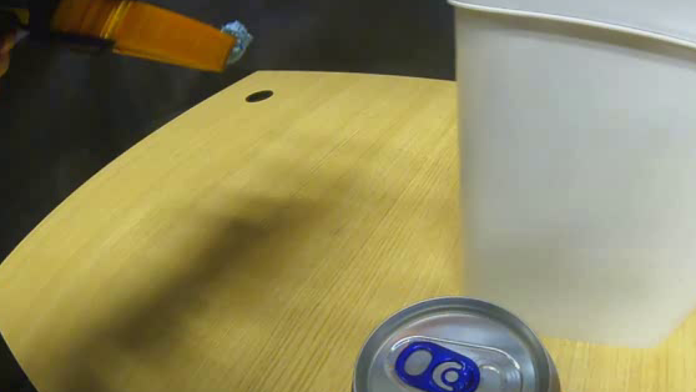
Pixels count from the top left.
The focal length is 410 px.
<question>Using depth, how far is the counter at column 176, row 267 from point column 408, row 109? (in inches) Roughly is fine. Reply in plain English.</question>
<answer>Somewhere around 15 inches.</answer>
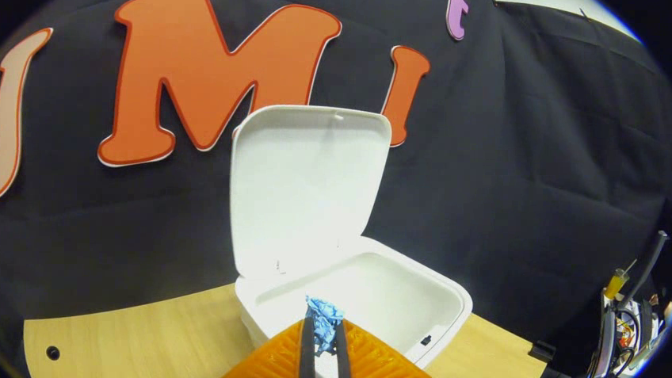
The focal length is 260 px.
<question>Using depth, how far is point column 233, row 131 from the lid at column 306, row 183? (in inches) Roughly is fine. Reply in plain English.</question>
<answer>Somewhere around 8 inches.</answer>
